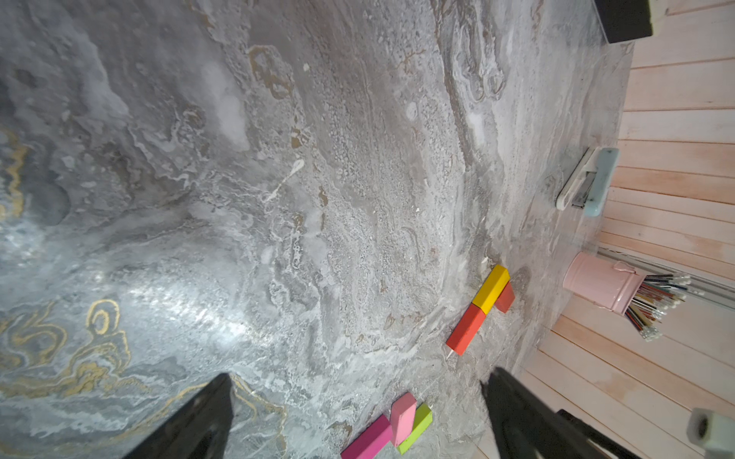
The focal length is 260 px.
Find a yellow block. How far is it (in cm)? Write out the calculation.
Pixel: (498, 278)
Endpoints: (479, 307), (505, 268)
Apparent size = √((505 - 479)² + (307 - 268)²) = 47 px
Actual size ≈ 5.9 cm
Distance from the camera = focal length · actual size / apparent size = 260 · 5.9 / 47 = 32.6 cm
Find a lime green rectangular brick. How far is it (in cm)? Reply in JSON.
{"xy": [422, 421], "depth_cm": 33.9}
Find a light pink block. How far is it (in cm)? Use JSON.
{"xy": [404, 407], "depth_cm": 29.7}
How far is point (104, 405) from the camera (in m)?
0.123
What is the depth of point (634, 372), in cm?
64.4
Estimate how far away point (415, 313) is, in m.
0.263
